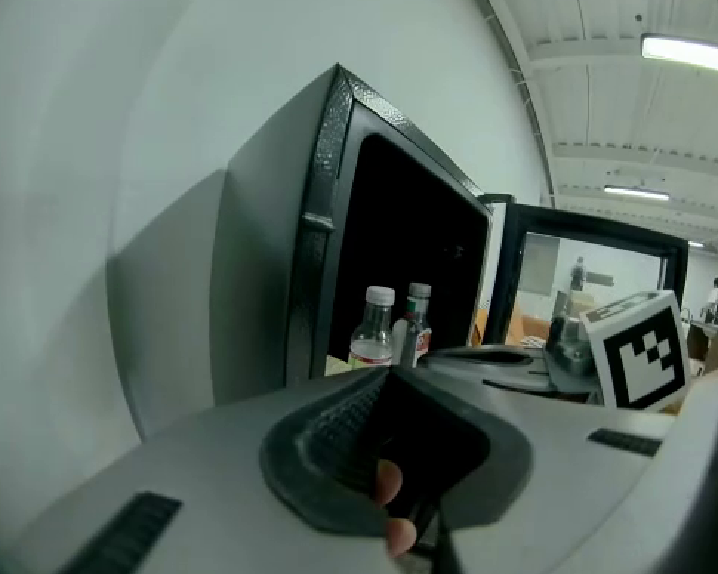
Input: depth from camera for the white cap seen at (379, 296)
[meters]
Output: 0.307
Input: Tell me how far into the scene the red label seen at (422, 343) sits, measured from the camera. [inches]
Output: 15.2
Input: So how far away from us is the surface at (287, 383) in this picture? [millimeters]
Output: 148
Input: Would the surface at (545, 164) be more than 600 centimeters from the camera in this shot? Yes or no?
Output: No
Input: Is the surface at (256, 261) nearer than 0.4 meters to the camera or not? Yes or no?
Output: Yes
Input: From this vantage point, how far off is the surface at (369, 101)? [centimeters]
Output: 13.0
